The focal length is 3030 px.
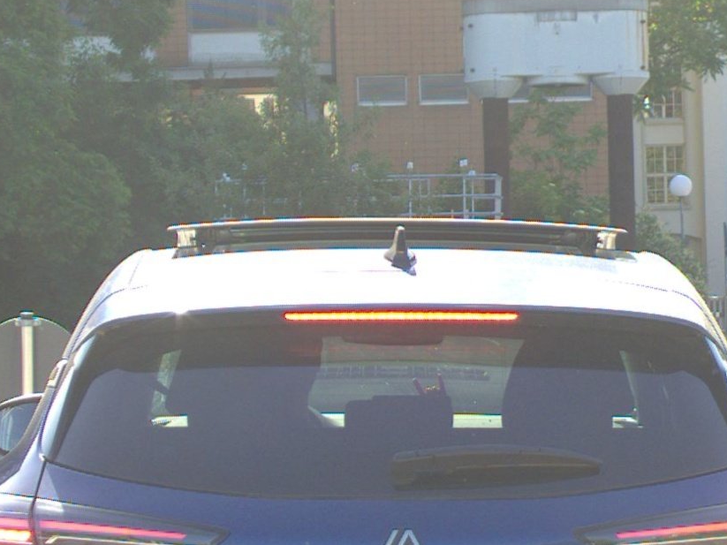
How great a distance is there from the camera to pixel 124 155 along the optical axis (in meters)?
55.3

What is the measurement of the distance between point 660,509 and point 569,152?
61596mm

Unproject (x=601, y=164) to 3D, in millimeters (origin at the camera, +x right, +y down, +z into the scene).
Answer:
(5223, -2353, 66388)

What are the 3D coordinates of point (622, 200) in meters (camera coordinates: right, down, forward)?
(5.75, -1.59, 67.11)

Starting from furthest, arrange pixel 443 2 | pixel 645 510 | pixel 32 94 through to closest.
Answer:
pixel 443 2 → pixel 32 94 → pixel 645 510

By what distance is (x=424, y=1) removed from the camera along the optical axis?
7960 cm

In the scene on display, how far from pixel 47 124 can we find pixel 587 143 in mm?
19252

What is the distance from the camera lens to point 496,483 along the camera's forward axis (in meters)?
4.90

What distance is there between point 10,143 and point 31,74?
1245mm

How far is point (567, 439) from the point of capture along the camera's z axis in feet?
16.1

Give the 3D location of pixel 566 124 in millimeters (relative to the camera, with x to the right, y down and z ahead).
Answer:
(4600, -3338, 68590)

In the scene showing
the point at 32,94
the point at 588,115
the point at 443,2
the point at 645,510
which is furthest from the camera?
the point at 443,2

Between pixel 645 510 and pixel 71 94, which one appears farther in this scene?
pixel 71 94

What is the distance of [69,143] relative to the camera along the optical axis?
55592 mm

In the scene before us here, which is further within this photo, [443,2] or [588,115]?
[443,2]

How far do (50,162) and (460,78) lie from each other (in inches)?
1067

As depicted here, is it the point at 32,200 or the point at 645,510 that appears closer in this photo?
the point at 645,510

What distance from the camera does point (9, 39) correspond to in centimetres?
5618

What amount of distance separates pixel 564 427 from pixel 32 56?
48.7 meters

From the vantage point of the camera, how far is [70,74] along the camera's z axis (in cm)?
5324

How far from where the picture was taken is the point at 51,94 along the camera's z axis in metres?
53.0

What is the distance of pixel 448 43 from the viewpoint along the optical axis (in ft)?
261

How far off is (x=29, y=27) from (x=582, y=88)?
1748 cm
